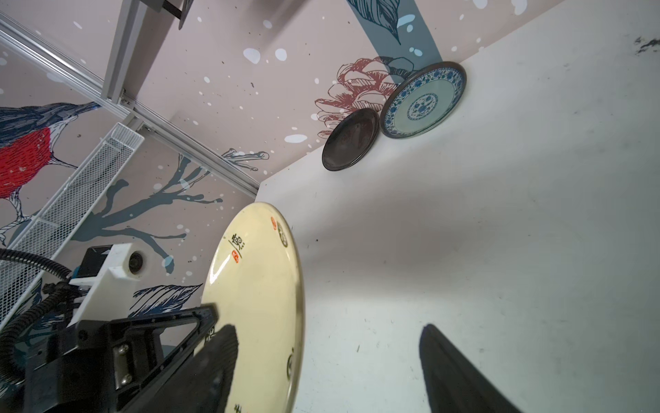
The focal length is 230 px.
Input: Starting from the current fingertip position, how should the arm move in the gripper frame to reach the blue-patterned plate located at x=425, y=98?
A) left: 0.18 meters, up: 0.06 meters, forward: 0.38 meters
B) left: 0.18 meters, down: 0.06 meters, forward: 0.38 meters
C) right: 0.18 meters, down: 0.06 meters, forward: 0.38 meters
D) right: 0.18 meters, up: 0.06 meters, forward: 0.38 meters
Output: D) right: 0.18 meters, up: 0.06 meters, forward: 0.38 meters
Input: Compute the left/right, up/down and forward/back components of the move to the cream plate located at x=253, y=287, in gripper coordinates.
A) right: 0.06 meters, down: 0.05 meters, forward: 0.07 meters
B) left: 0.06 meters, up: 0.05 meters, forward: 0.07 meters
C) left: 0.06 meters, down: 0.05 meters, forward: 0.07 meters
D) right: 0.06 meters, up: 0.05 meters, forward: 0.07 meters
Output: C) left: 0.06 meters, down: 0.05 meters, forward: 0.07 meters
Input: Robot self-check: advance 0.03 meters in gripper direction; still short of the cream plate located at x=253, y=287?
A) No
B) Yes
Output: B) Yes
